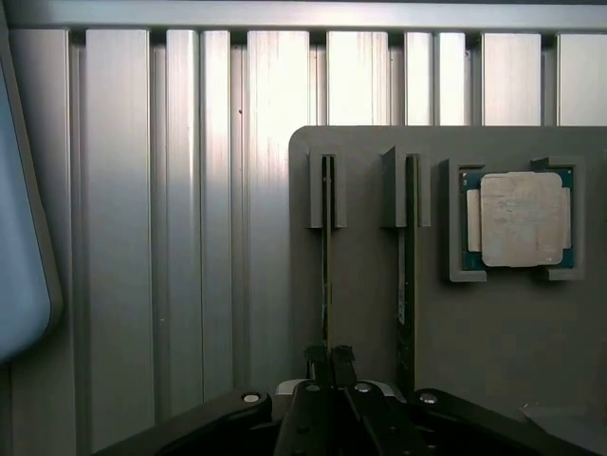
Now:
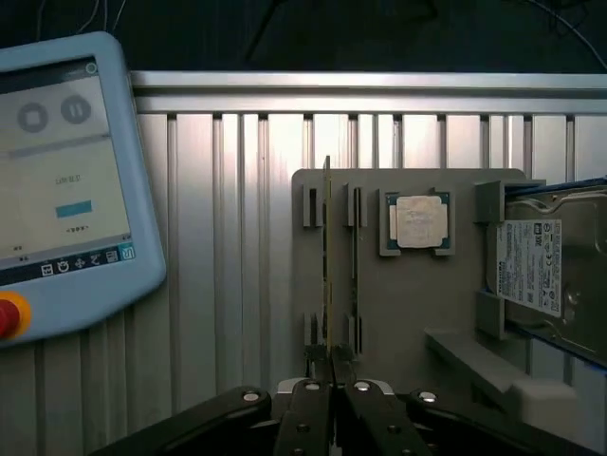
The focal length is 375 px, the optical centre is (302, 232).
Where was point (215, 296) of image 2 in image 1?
[155, 351]
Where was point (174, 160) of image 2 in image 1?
[82, 112]
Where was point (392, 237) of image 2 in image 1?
[471, 247]
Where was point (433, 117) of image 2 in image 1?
[535, 38]
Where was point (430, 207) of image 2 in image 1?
[540, 193]
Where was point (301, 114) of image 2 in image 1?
[305, 32]
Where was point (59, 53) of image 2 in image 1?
out of view
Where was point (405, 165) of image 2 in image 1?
[486, 122]
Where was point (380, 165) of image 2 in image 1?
[443, 122]
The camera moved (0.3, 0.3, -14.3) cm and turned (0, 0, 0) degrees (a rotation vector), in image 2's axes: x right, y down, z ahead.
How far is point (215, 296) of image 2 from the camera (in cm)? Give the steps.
In image 1: (155, 351)
Lens distortion: small
Without the rotation = (155, 351) rotated by (0, 0, 0) degrees = (155, 351)
Disparity in x = 155 - 215 = -60 px
Pixels from centre = 155 - 302 = -147 px
Depth = (focal length * move right - pixels from centre * move ahead) / disparity = (375 * 0.3 - (-147) * (-14.3)) / (-60) = (112.5 - 2102.1) / (-60) = -1989.6 / (-60) = 33.2 cm
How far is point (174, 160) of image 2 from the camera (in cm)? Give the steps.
In image 1: (82, 112)
Lens distortion: small
Without the rotation = (82, 112) rotated by (0, 0, 0) degrees = (82, 112)
Disparity in x = 82 - 174 = -92 px
Pixels from centre = 82 - 302 = -220 px
Depth = (focal length * move right - pixels from centre * move ahead) / disparity = (375 * 0.3 - (-220) * (-14.3)) / (-92) = (112.5 - 3146) / (-92) = -3033.5 / (-92) = 33.0 cm
